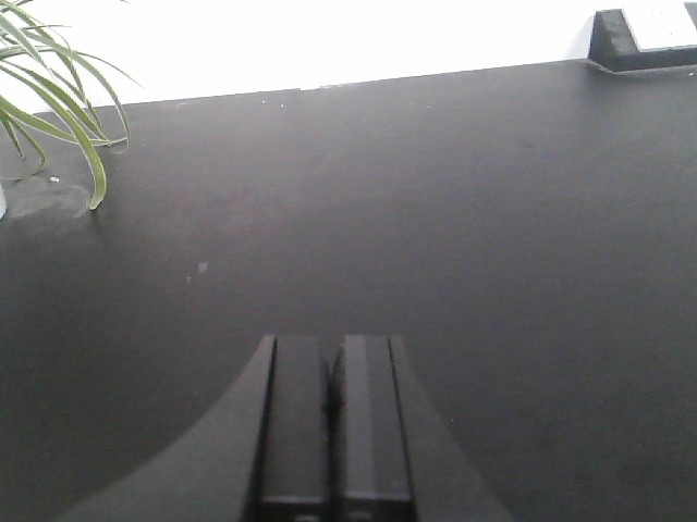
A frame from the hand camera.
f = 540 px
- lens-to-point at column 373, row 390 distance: 96 mm.
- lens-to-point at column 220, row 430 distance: 83 mm.
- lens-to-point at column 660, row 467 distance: 238 mm.
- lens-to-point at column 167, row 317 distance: 372 mm.
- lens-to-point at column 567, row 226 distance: 416 mm.
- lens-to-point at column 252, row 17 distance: 799 mm.
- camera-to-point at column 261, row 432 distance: 85 mm.
